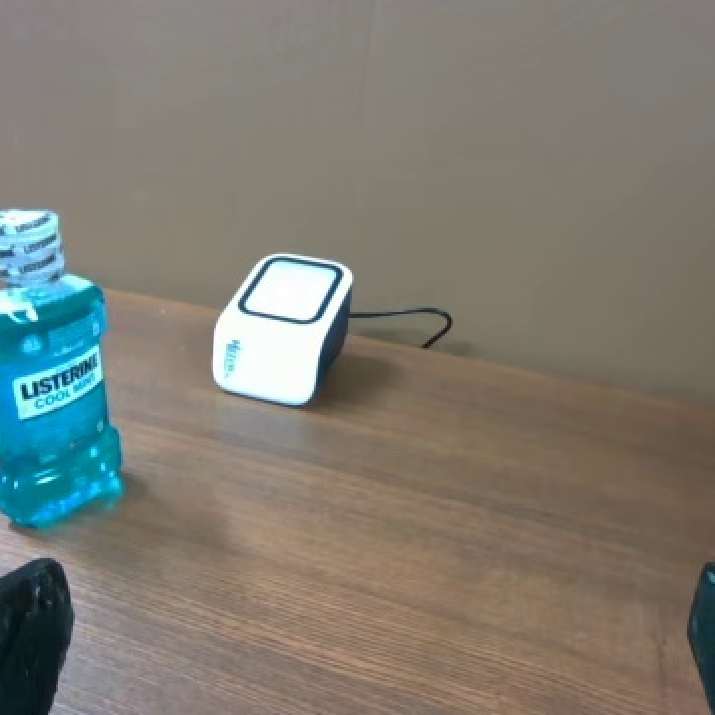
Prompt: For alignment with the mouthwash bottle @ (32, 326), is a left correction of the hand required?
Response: Yes

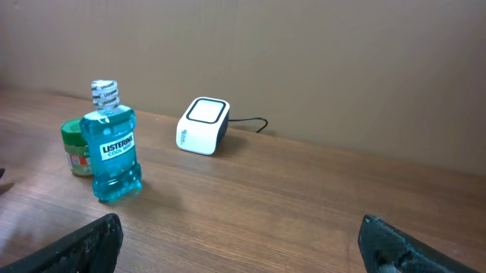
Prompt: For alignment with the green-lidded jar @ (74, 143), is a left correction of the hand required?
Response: Yes

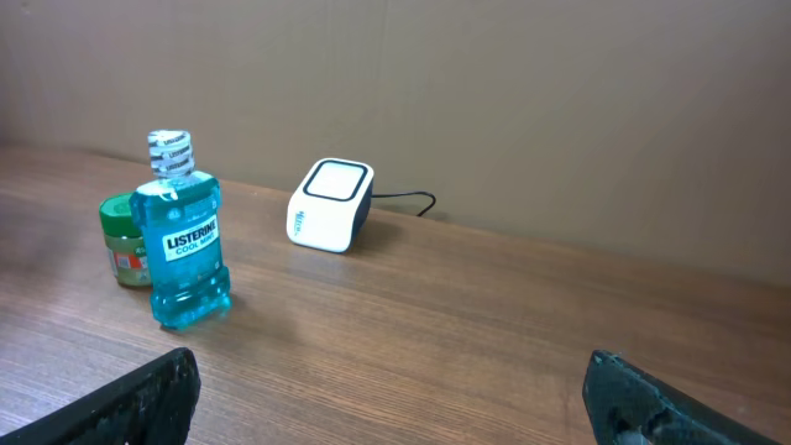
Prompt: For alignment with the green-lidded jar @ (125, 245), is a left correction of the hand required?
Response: Yes

